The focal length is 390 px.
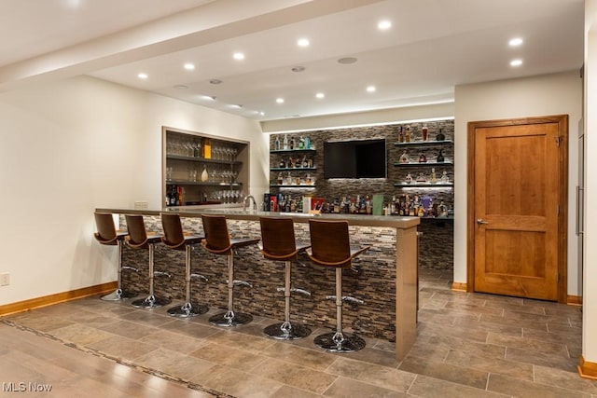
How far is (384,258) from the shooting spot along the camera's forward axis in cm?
347

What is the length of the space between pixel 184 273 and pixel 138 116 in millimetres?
2427

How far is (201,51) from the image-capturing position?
409 cm

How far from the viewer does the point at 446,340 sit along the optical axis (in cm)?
355

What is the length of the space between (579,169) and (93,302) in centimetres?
599

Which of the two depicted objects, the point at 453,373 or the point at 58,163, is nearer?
the point at 453,373

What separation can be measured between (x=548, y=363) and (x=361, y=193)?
15.3 feet

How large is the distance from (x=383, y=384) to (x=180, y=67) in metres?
3.95

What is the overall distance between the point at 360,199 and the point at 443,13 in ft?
14.7

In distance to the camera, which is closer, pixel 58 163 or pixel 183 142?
pixel 58 163

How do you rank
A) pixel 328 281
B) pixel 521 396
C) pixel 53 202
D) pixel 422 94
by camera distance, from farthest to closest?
pixel 422 94
pixel 53 202
pixel 328 281
pixel 521 396

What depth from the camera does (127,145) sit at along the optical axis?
543 cm

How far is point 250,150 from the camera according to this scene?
25.5ft

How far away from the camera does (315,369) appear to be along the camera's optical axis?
2.95 meters

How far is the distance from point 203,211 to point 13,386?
7.70ft

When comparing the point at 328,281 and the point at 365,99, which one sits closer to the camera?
the point at 328,281

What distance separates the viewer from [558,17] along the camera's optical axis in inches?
129

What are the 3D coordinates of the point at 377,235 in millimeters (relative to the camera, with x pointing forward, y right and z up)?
(3533, 713, -329)

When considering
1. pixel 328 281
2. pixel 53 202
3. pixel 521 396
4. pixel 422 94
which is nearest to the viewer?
pixel 521 396

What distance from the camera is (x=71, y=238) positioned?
4812 mm

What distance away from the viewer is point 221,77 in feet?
16.5

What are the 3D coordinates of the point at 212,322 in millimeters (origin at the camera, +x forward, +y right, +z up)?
(3945, -872, -1254)

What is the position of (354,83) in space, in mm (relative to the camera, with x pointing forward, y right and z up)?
(5316, 756, 1575)
